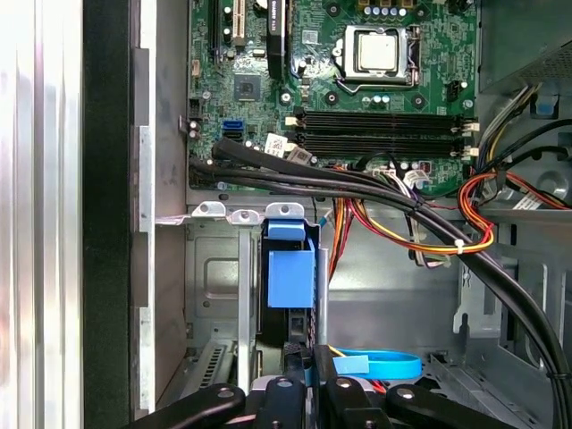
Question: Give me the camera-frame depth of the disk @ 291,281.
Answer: Approximately 16.1 cm.

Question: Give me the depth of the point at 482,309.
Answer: Approximately 26.5 cm.

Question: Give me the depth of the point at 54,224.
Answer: Approximately 31.0 cm.

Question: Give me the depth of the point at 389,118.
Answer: Approximately 29.5 cm.

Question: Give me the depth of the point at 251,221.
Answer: Approximately 15.7 cm.

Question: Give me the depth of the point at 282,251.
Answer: Approximately 16.2 cm.

